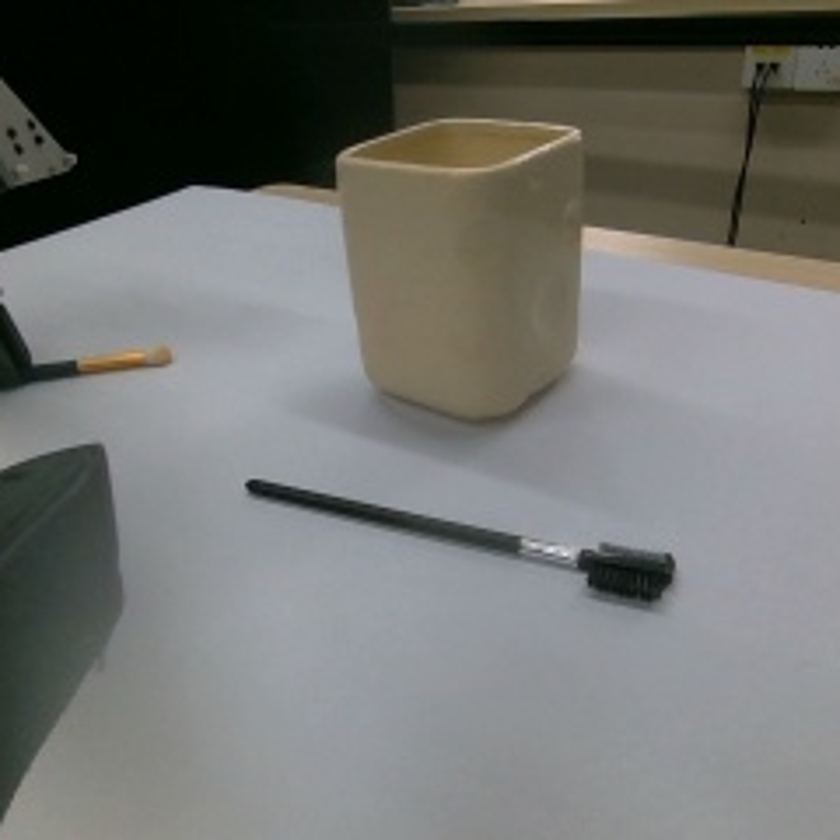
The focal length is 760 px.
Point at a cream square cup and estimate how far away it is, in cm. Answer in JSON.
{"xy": [460, 187], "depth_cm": 27.1}
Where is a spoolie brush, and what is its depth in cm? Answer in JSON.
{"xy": [631, 572], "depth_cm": 24.0}
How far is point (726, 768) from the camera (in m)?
0.187
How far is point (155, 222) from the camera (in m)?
0.643
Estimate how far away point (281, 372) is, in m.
0.388
